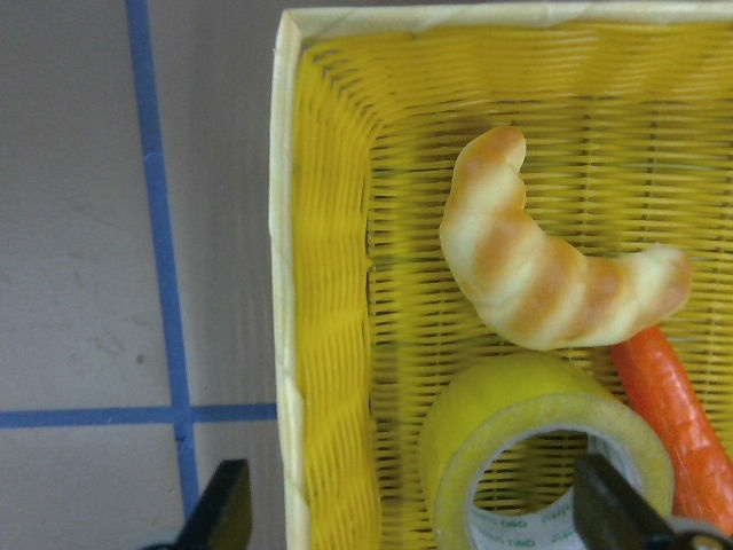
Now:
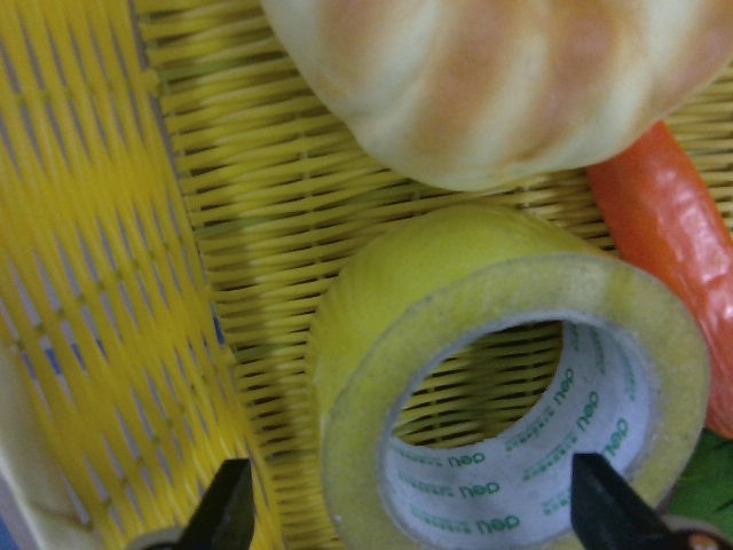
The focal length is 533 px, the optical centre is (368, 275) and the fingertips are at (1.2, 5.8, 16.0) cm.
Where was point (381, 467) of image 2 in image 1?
[468, 504]
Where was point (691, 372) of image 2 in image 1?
[661, 478]
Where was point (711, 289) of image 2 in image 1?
[682, 429]
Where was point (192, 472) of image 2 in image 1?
[348, 495]
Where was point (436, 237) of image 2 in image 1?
[514, 372]
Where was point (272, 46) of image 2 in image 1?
[435, 254]
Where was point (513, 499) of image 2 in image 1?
out of view
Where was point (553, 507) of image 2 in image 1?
out of view
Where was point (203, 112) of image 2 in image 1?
[390, 282]
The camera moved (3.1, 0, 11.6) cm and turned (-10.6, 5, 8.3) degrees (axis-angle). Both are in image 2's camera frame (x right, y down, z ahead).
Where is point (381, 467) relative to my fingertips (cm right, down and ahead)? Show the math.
In image 1: (468, 504)
Lens distortion: small
Corrected for the turn = (468, 504) rotated by (10.6, -5, -8.3) degrees = (439, 381)
Parallax in y = 381 - 467 = -86 px
Pixels from centre = 381 - 275 = 106 px
Depth = (focal length × move down - pixels from centre × move ahead) / parallax = (533 × 0 - 106 × 11.6) / (-86) = (0 - 1229.6) / (-86) = -1229.6 / (-86) = 14.3 cm
Right of the camera = (x - centre x) × depth / focal length = (381 - 368) × 14.3 / 533 = 0.3 cm
Down from the camera = (y - centre y) × depth / focal length = (467 - 275) × 14.3 / 533 = 5.2 cm
Offset = (right, down, depth) - fingertips = (0.3, 5.2, 14.3) - (1.2, 5.8, 16.0) = (-0.9, -0.6, -1.7) cm
Between the fingers? yes
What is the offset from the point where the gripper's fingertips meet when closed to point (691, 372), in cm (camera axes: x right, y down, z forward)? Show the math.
In image 1: (661, 478)
Lens distortion: small
Corrected for the turn = (661, 478) rotated by (10.6, -5, -8.3) degrees = (609, 329)
Parallax in x = 609 - 691 = -82 px
Pixels from centre = 609 - 368 = 241 px
Depth = (focal length × move right - pixels from centre × move ahead) / parallax = (533 × 3.1 - 241 × 11.6) / (-82) = (1652.3 - 2795.6) / (-82) = -1143.3 / (-82) = 13.9 cm
Right of the camera = (x - centre x) × depth / focal length = (691 - 368) × 13.9 / 533 = 8.4 cm
Down from the camera = (y - centre y) × depth / focal length = (372 - 275) × 13.9 / 533 = 2.5 cm
Offset = (right, down, depth) - fingertips = (8.4, 2.5, 13.9) - (1.2, 5.8, 16.0) = (7.2, -3.3, -2.1) cm
Between the fingers? no
